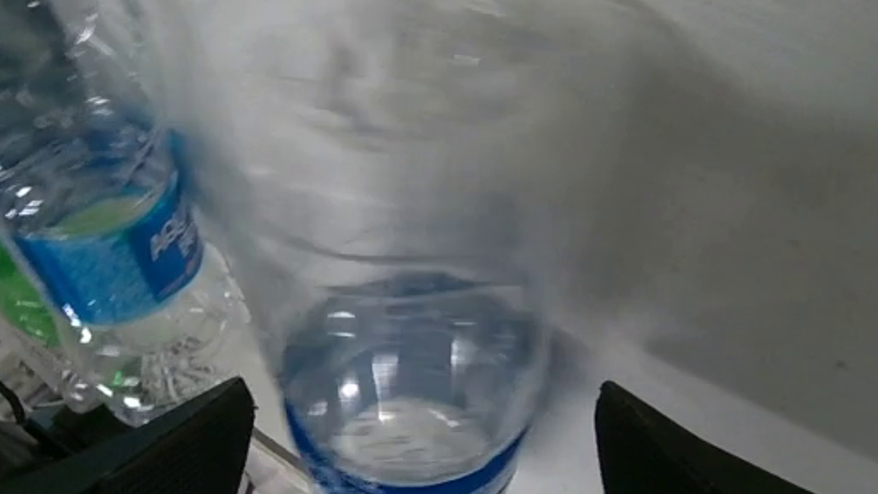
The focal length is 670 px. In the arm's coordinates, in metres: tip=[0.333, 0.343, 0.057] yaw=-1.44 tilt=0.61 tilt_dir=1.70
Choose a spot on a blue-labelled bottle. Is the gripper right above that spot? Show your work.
Blue-labelled bottle: at (102, 199)
Spot straight below the gripper: (514, 282)
Offset right in the picture: about -0.117 m
Offset up in the picture: about -0.005 m, ignoring height (the point only appears above the landing spot because of the viewpoint)
Picture right, in the arm's axes = (cos(yaw), sin(yaw)) = (cos(-1.44), sin(-1.44)) = (0.130, -0.991)
Picture up, in the arm's axes = (-sin(yaw), cos(yaw)) = (0.991, 0.130)
Move = offset right * picture right + offset up * picture up = -0.117 * (0.130, -0.991) + (-0.005) * (0.991, 0.130) = (-0.020, 0.115) m
Target = tip + move = (0.333, 0.343) + (-0.020, 0.115) = (0.313, 0.458) m
Distance to move = sqrt((-0.020)^2 + 0.115^2) = 0.117 m
Lined up (within 0.02 m)? 0.117 >= 0.02, so no
